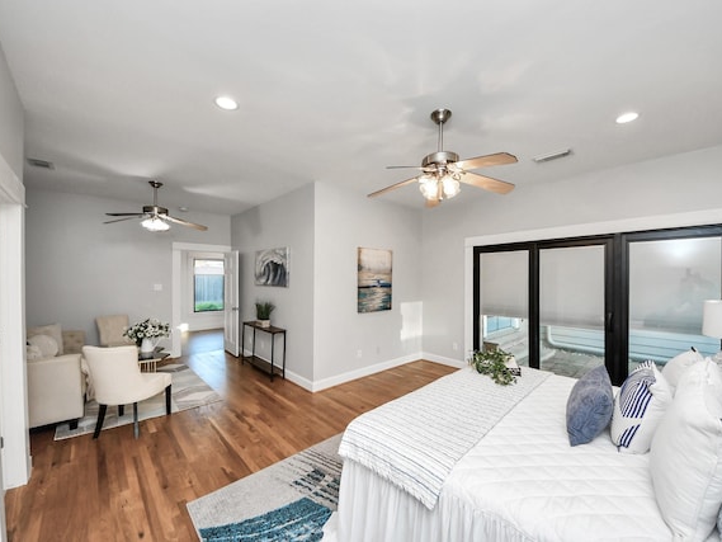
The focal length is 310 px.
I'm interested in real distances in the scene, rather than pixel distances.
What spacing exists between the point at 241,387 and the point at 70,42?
3.74 meters

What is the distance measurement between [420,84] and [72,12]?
188 centimetres

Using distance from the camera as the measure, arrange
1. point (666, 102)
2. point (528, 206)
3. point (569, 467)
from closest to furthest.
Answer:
point (569, 467) < point (666, 102) < point (528, 206)

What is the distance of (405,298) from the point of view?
17.3ft

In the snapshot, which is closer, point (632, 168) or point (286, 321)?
point (632, 168)

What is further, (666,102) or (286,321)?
(286,321)

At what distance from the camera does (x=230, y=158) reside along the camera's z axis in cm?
339

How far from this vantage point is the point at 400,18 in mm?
1547

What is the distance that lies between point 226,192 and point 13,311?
2.83 metres

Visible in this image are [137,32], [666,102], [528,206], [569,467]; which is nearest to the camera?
[569,467]

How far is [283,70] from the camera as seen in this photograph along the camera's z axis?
6.40 ft

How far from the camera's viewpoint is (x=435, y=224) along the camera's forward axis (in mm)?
5331

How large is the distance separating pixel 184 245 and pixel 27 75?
4024 millimetres

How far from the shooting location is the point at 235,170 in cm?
376

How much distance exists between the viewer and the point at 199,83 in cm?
210

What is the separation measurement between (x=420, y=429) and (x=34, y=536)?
2.33 meters

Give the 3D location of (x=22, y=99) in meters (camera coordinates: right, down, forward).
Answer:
(-2.46, -1.25, 2.34)

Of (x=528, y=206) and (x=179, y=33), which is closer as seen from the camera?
(x=179, y=33)

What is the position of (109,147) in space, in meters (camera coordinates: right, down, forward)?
(-2.49, -1.23, 3.17)

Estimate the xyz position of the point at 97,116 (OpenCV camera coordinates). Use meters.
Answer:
(-2.12, -1.25, 2.56)

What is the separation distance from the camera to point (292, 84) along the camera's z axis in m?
2.08

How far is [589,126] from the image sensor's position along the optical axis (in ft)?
8.31

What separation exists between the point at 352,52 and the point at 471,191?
122 inches
